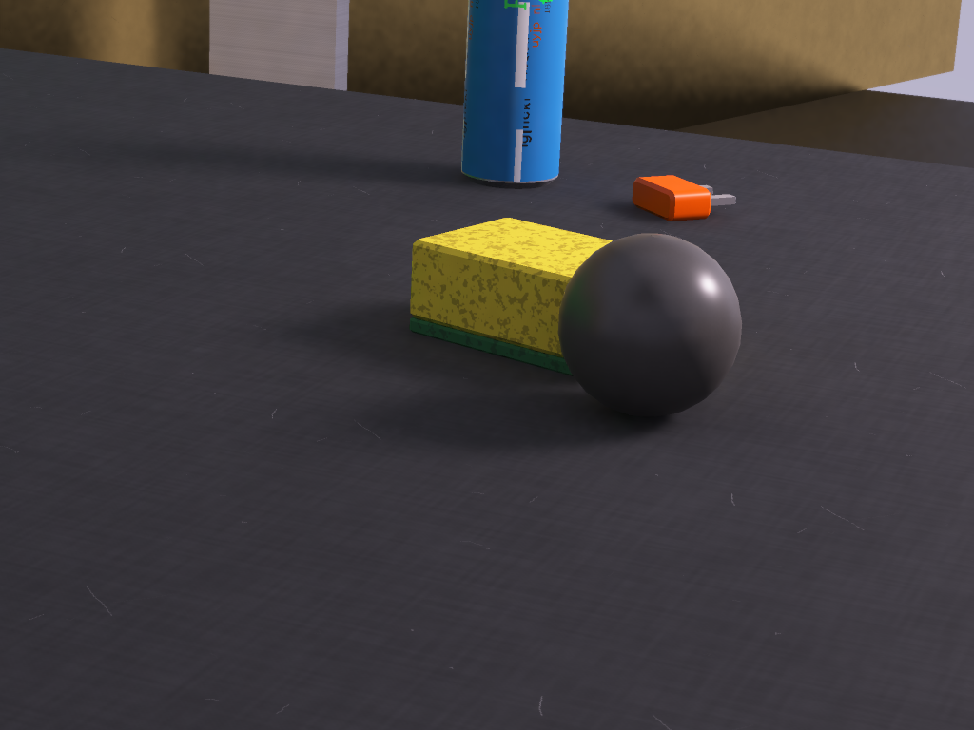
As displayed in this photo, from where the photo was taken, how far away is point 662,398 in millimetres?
753

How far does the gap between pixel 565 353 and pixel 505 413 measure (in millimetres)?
32

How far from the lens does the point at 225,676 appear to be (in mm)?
556

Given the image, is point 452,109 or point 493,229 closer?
point 493,229

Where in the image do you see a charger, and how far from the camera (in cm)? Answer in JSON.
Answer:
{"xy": [676, 198], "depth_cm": 107.3}

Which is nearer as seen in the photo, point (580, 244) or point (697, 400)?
point (697, 400)

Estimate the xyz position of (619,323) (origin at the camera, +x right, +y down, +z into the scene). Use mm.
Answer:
(46, -14, 742)

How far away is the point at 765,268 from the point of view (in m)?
0.997

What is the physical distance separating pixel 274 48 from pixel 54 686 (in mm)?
3103

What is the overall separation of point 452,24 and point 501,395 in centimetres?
349.9

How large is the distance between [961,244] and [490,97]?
0.839 feet

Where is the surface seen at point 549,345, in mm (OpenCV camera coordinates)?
(24, -8, 824)

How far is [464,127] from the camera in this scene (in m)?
1.142

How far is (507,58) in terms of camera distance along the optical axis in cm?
111.2

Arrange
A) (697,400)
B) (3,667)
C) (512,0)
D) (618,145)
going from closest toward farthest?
(3,667) → (697,400) → (512,0) → (618,145)

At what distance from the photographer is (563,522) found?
0.673 m

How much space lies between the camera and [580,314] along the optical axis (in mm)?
753

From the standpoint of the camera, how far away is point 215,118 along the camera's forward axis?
1286mm
